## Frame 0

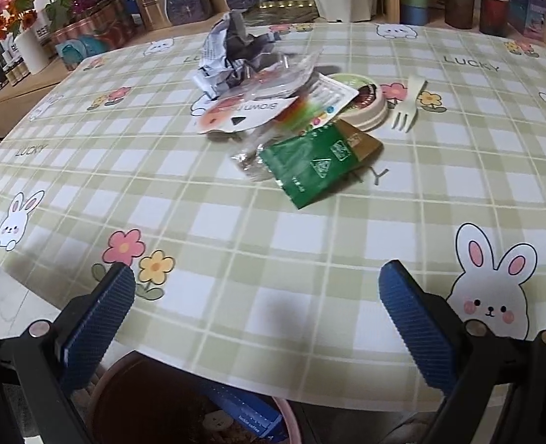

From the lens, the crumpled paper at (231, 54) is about 334 millimeters away.
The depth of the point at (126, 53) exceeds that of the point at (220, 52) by 217 millimeters.
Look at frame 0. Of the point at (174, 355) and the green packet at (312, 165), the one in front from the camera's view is the point at (174, 355).
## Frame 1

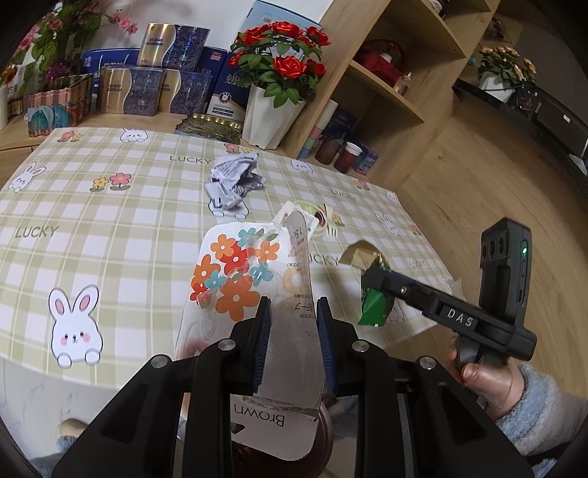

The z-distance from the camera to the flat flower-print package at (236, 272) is 150 millimeters.
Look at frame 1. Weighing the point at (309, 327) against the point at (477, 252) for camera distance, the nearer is the point at (309, 327).
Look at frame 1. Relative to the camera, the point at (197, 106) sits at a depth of 634 millimeters.
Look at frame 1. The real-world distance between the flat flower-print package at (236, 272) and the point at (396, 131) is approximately 936 millimeters.
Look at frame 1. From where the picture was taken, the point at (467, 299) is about 625 millimeters away.
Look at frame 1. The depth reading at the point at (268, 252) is 152 millimeters.
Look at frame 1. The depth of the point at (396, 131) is 789 millimeters.
